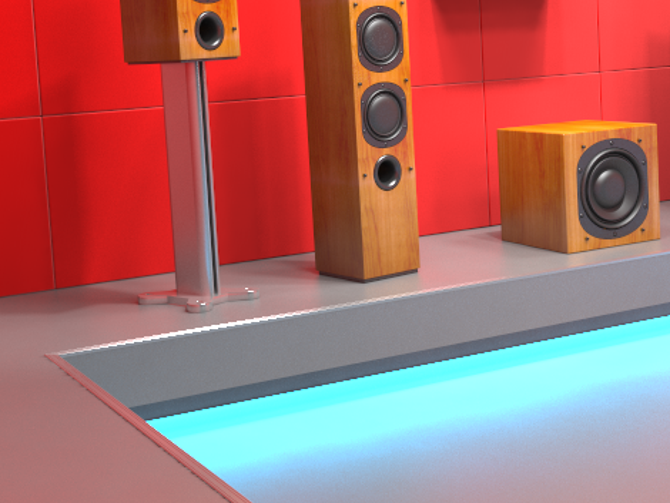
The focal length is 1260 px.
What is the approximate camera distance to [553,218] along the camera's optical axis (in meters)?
3.78

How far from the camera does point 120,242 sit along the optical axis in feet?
12.3

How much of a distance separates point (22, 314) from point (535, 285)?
1378mm

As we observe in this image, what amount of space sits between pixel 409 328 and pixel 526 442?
1.80 ft

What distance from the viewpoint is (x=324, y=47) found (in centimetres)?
348

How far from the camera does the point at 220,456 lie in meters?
2.92

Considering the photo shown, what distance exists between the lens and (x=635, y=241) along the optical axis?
3.85m

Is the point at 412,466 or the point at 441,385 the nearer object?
the point at 412,466

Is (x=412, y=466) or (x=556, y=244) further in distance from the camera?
(x=556, y=244)

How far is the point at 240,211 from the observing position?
154 inches

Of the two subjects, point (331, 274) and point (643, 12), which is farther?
point (643, 12)

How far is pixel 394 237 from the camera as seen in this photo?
139 inches

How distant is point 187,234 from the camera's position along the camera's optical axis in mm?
3354

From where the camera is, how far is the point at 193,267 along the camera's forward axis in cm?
336

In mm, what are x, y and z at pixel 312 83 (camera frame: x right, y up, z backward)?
(-62, 475, -3548)

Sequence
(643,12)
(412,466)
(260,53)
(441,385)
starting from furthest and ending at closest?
(643,12)
(260,53)
(441,385)
(412,466)

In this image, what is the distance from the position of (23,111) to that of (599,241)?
173cm

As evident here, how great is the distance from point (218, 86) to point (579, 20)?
1.38 metres

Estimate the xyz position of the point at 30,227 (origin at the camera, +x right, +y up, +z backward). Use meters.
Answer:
(-0.86, 0.07, -3.63)

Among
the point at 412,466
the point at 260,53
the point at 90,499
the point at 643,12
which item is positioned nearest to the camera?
the point at 90,499

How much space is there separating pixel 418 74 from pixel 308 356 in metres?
1.31

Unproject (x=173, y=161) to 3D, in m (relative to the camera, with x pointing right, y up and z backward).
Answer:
(-0.43, 0.24, -3.35)

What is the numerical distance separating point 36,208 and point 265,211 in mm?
711
